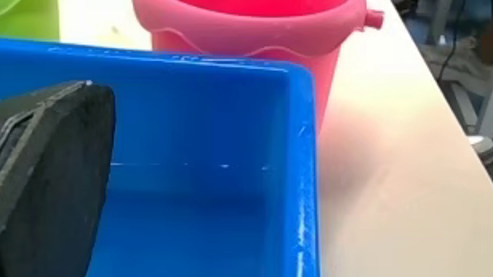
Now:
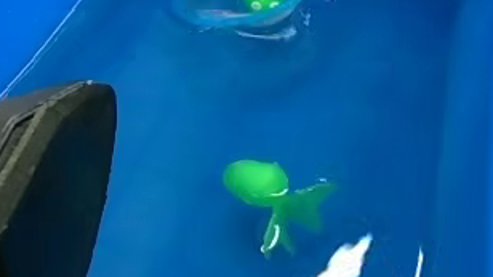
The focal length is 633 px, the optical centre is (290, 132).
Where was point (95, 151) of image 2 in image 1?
on the gripper
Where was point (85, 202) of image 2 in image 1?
on the gripper
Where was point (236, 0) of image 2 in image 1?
out of view
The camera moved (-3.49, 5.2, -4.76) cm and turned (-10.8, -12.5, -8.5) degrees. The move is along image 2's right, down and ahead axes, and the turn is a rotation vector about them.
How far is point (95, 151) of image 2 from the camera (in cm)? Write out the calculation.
In image 1: it moves with the camera, so can't triangulate
Estimated depth ≈ 8.6 cm
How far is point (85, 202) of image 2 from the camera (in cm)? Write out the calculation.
In image 1: it moves with the camera, so can't triangulate
Estimated depth ≈ 8.2 cm
